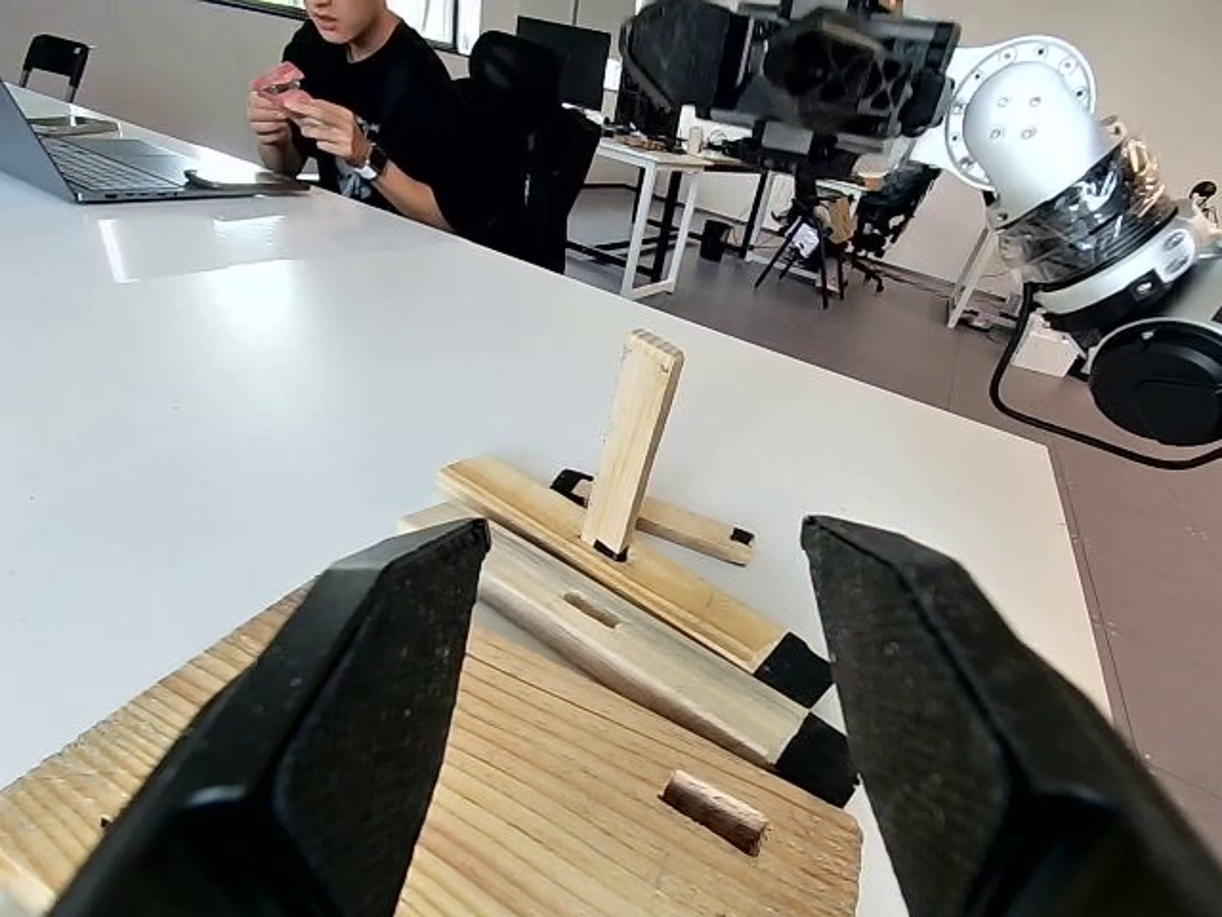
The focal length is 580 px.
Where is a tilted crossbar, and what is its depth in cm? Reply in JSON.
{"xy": [629, 444], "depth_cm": 26.5}
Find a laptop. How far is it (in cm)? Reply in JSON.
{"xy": [115, 157], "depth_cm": 76.1}
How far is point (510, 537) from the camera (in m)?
0.29
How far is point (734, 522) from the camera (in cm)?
37.4
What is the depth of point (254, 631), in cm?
21.2
